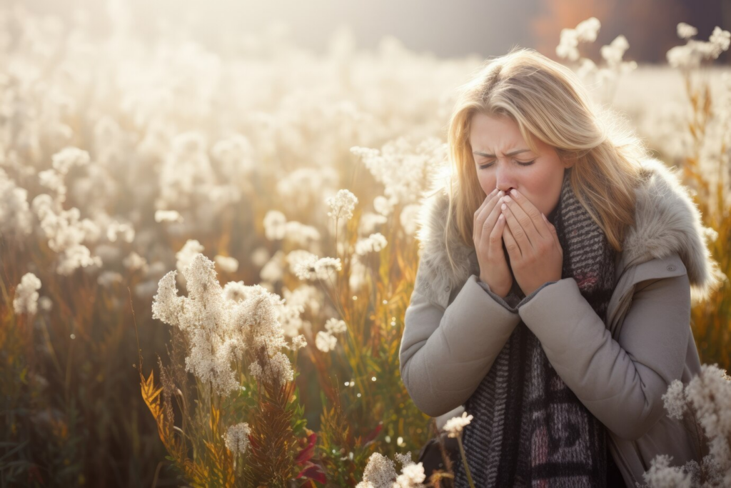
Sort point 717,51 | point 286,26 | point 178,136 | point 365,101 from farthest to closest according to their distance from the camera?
point 286,26
point 365,101
point 178,136
point 717,51

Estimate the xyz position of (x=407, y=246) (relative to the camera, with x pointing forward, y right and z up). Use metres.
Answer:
(3.20, 0.23, -0.01)

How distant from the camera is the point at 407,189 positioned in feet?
10.0

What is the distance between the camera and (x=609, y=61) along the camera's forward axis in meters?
3.96

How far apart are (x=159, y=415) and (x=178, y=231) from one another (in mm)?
2578

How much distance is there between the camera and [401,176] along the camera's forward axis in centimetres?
305

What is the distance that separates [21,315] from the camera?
2.78 metres

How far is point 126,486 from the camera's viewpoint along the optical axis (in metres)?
3.11

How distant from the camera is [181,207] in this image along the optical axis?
4.98 meters

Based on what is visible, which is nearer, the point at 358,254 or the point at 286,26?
the point at 358,254

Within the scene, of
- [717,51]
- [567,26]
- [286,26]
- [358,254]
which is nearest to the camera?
[358,254]

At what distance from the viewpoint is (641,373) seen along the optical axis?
188 cm

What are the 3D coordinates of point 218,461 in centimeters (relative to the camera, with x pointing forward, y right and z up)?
(187, -46, -68)

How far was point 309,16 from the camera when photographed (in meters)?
32.2

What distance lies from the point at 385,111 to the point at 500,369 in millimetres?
6276

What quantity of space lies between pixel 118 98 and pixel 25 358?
15.7 ft

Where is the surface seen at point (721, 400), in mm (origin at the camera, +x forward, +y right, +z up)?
(1263, 749, -329)

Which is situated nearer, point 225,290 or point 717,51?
point 225,290

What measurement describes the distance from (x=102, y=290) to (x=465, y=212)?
2.60 m

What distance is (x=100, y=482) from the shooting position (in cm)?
305

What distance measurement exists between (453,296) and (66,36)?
9.16 metres

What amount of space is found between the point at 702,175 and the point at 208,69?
18.2 ft
